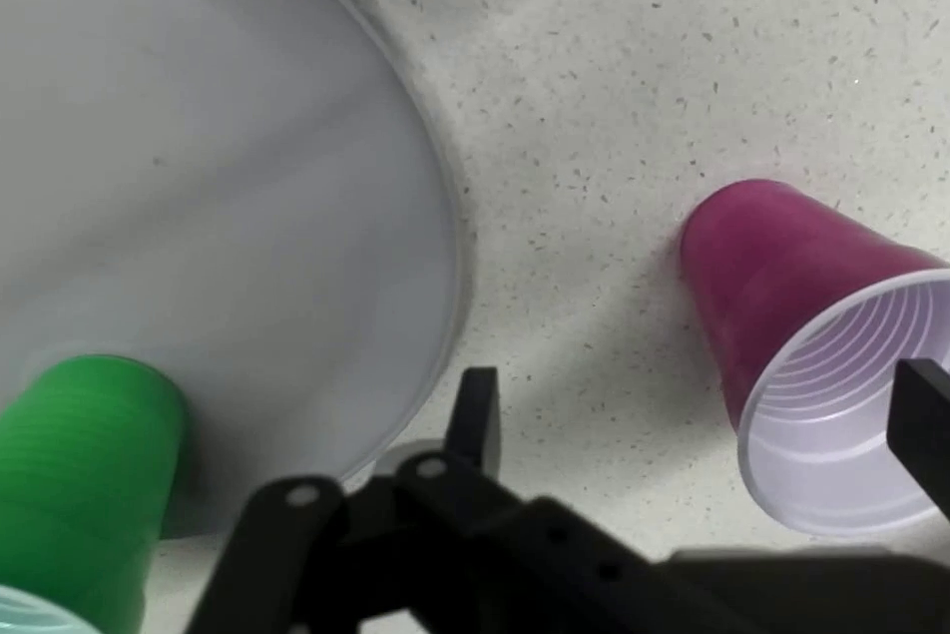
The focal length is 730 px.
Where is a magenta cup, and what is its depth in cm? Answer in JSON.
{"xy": [828, 302], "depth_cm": 18.7}
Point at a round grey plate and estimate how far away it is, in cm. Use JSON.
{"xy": [186, 202], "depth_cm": 25.9}
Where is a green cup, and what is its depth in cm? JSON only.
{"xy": [39, 511], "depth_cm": 20.7}
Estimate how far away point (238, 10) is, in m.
0.23
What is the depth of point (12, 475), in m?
0.21
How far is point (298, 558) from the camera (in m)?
0.09
